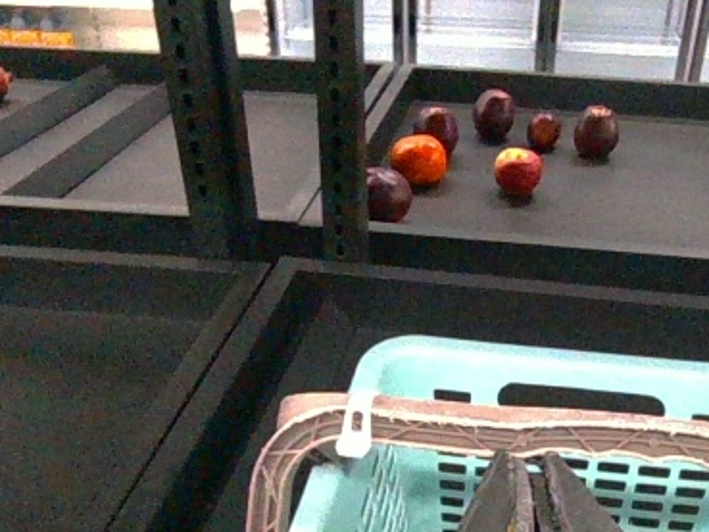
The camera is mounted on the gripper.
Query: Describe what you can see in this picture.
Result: Several dark purple, red and orange fruits sit on a black shelf behind dark upright posts, with a turquoise slotted basket and a pinkish-brown strip in the foreground.
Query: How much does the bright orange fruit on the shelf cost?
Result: Can't tell from the photo.
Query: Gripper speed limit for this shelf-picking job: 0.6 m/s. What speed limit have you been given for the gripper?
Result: The gripper speed limit is 0.6 m/s.
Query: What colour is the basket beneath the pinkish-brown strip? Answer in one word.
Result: Turquoise
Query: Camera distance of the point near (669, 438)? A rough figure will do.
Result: Approximately 251 mm.
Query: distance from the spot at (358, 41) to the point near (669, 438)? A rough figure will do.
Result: Roughly 565 mm.
